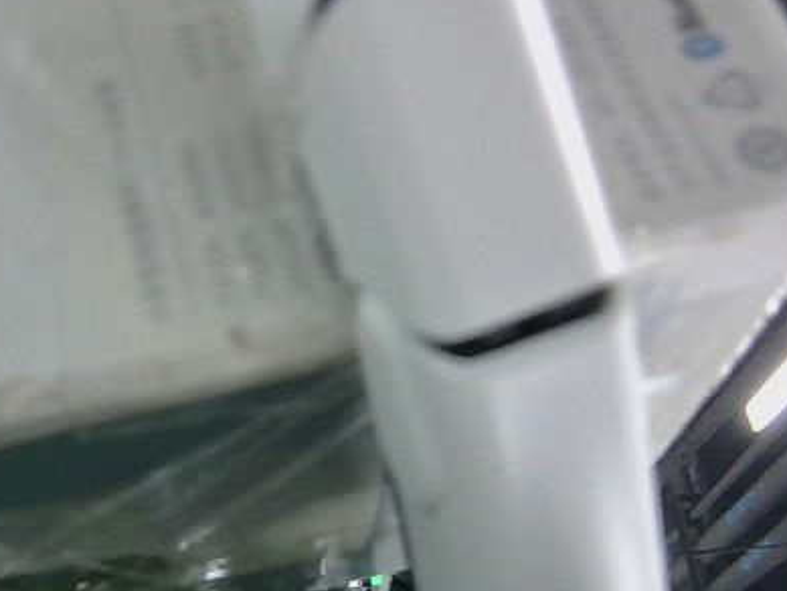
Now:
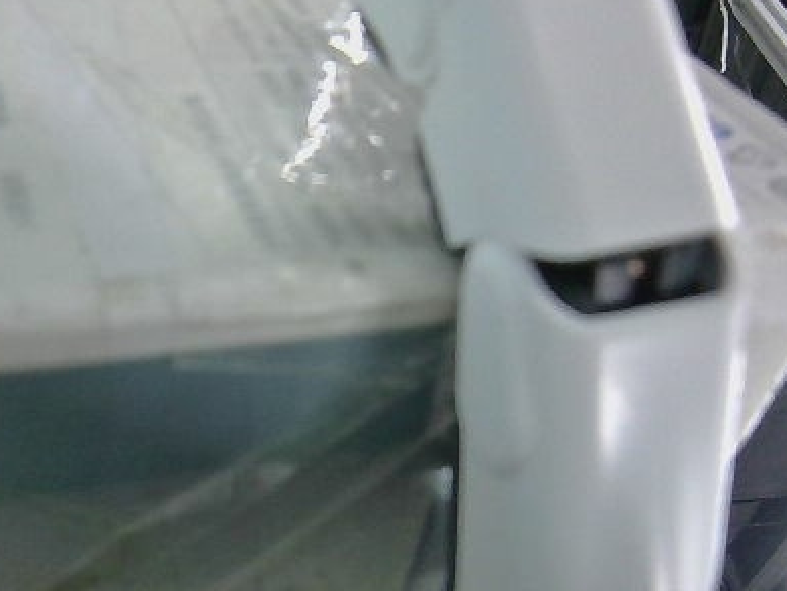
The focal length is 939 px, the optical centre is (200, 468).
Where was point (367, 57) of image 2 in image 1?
out of view
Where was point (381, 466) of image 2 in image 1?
moved
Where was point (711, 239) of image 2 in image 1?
moved
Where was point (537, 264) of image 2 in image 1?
moved
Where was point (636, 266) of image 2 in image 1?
moved
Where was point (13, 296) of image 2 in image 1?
moved
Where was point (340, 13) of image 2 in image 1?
out of view
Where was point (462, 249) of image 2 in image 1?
moved
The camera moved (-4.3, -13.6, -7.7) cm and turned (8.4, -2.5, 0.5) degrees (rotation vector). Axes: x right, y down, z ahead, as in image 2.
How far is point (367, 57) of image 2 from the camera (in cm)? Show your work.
In image 1: out of view, so can't triangulate
Depth ~ 14.9 cm
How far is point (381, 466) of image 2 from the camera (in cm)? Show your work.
In image 1: it moved, so can't triangulate
Depth ~ 13.4 cm
